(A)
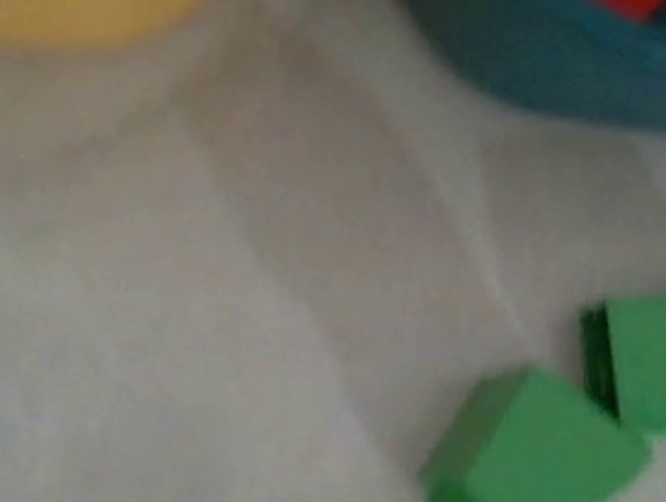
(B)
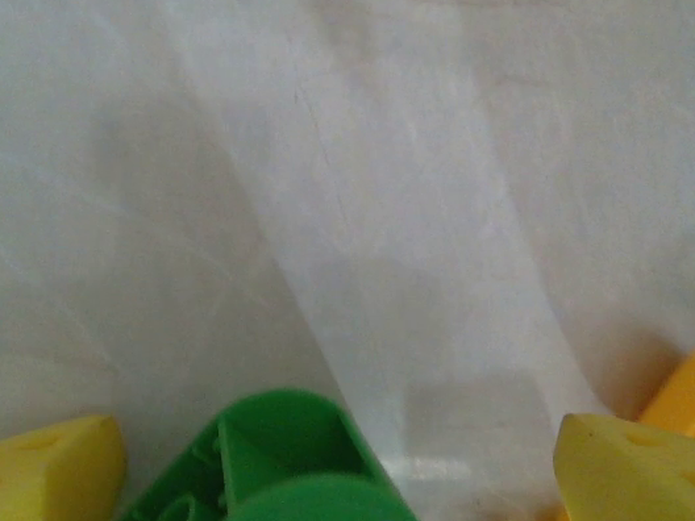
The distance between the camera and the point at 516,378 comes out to twelve centimetres.
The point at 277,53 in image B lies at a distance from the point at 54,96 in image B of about four centimetres.
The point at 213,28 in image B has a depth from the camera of nine centimetres.
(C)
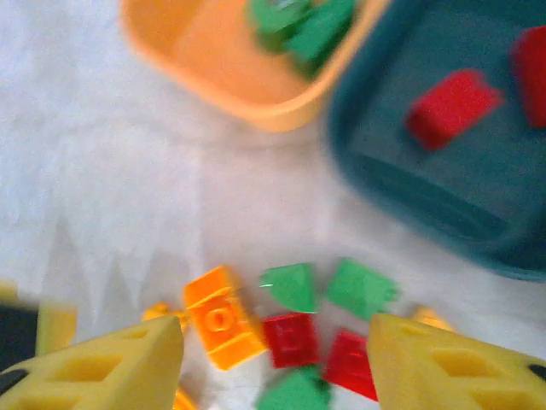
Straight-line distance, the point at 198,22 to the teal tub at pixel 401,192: twenty-two centimetres.
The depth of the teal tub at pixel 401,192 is twenty-four centimetres.
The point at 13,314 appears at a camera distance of thirteen centimetres.
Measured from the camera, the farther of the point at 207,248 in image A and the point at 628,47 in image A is the point at 207,248 in image A.
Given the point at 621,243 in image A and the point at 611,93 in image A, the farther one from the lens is the point at 621,243 in image A.
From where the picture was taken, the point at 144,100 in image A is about twenty-one centimetres away.
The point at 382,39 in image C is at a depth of twenty-two centimetres.
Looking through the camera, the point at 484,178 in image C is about twenty-three centimetres away.
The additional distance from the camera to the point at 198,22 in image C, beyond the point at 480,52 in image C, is four centimetres.
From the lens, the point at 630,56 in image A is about sixteen centimetres away.
